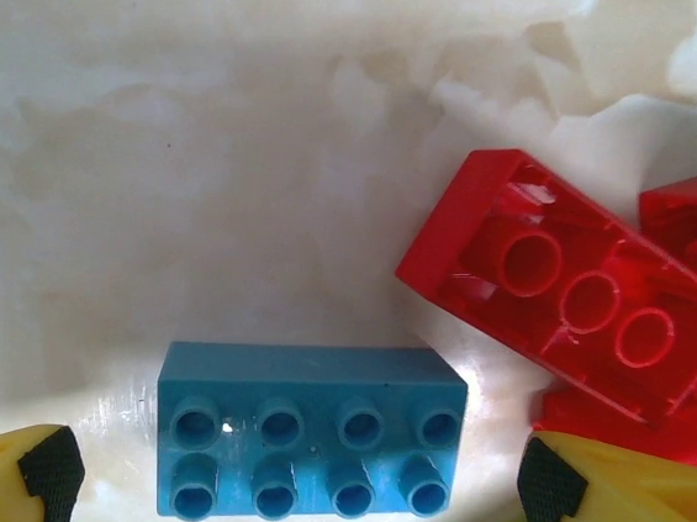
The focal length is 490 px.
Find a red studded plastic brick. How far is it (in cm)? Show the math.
Position in the image: (517, 253)
Edges: (527, 356), (615, 217)
Apparent size = √((615 - 527)² + (356 - 217)²) = 165 px
True size ≈ 3.2 cm
Distance = focal length · true size / apparent size = 490 · 3.2 / 165 = 9.5 cm
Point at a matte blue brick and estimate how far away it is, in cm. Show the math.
Position in the image: (273, 432)
Edges: (158, 430), (457, 439)
Apparent size = √((457 - 158)² + (439 - 430)²) = 299 px
True size ≈ 6.1 cm
Distance = focal length · true size / apparent size = 490 · 6.1 / 299 = 10.0 cm
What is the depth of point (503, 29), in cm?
10.2
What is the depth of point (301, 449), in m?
0.099
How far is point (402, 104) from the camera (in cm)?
10.4
